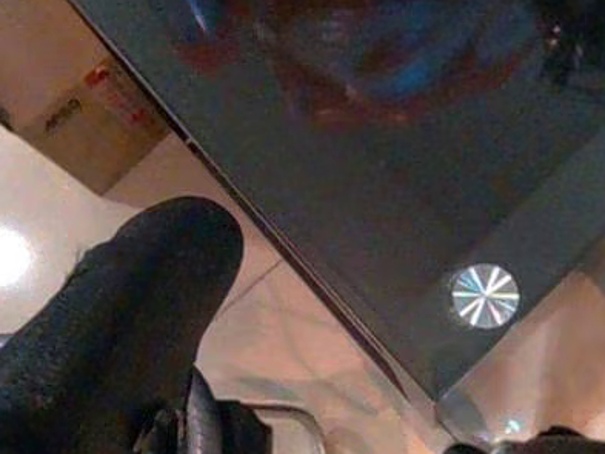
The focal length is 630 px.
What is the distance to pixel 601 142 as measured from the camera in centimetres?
27.9

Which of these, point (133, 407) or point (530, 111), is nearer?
point (133, 407)

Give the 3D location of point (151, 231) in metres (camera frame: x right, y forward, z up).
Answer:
(-0.020, 0.085, -0.001)

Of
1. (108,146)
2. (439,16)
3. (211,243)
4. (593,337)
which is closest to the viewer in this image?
(211,243)

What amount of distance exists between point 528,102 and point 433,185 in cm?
6.5

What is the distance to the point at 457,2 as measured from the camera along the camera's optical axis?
1.060ft

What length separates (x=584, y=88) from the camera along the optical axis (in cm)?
29.0

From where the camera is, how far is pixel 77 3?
385 millimetres

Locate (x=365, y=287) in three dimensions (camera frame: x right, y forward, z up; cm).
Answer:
(2.9, 28.0, -2.7)

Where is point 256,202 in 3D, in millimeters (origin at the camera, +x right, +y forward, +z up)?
(-22, 309, 12)

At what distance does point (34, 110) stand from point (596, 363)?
2.525 ft

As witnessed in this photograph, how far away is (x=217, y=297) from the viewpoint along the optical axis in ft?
0.320

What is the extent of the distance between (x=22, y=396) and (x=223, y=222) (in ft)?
0.140

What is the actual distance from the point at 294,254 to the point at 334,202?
0.031 meters

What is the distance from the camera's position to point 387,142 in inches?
11.95

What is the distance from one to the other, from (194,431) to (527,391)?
50.7 cm

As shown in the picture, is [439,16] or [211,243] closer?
[211,243]

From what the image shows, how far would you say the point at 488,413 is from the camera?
2.527ft

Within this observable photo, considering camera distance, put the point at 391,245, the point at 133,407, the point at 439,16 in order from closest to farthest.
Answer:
the point at 133,407 → the point at 391,245 → the point at 439,16

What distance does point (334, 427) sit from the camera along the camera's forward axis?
0.806m

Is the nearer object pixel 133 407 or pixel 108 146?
pixel 133 407

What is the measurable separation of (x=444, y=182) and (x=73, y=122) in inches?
26.75

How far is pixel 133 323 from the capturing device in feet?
0.233
